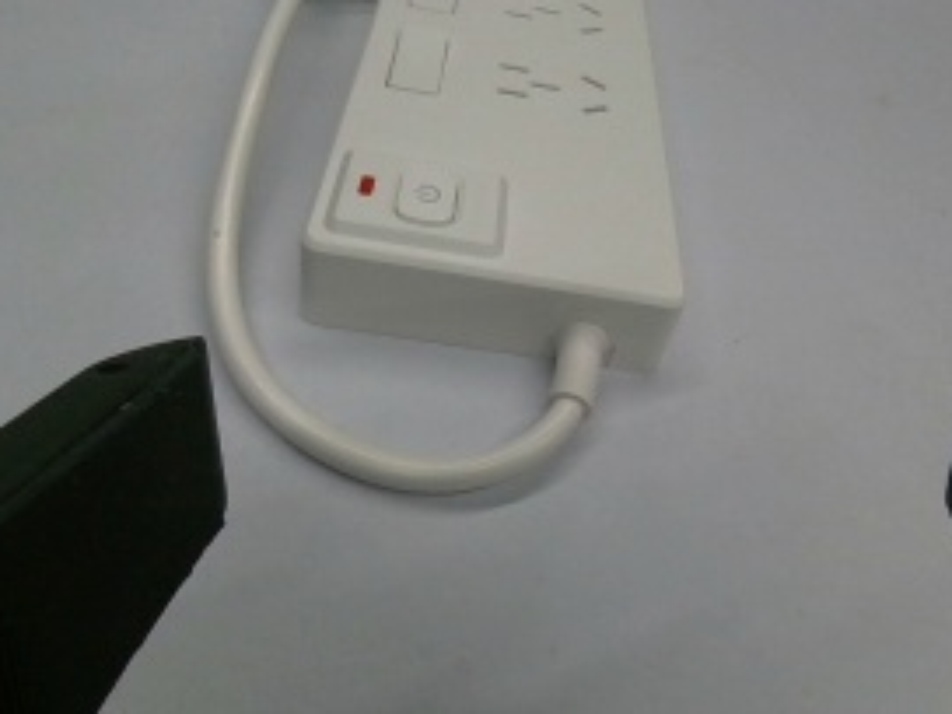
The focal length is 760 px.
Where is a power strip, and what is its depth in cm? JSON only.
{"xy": [491, 232], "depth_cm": 16.7}
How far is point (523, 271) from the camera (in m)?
0.165
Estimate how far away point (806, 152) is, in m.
0.267
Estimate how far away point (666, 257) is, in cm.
17.7
